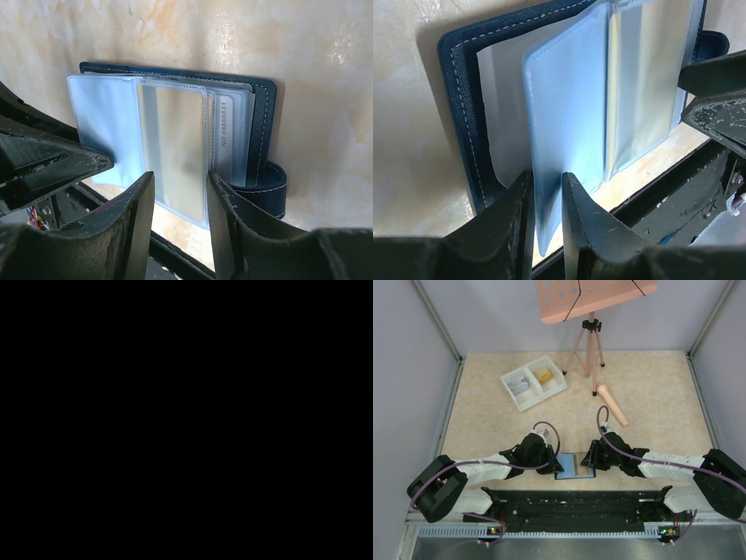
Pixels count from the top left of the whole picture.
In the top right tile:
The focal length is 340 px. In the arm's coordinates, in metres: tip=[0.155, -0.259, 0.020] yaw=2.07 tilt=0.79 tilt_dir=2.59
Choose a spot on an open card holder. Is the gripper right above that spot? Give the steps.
Open card holder: at (569, 91)
Spot straight below the gripper: (546, 181)
Offset right in the image: about 0.010 m
Offset up in the image: about 0.041 m
Image right, in the arm's axes = (cos(yaw), sin(yaw)) = (cos(2.07), sin(2.07)) = (-0.479, 0.878)
Image up, in the arm's axes = (-sin(yaw), cos(yaw)) = (-0.878, -0.479)
Move = offset right * image right + offset up * image up = 0.010 * (-0.479, 0.878) + 0.041 * (-0.878, -0.479) = (-0.041, -0.011) m
Target = tip + move = (0.155, -0.259) + (-0.041, -0.011) = (0.114, -0.270) m
Distance to move = sqrt((-0.041)^2 + (-0.011)^2) = 0.042 m
Lined up (within 0.02 m)? 0.042 >= 0.02, so no
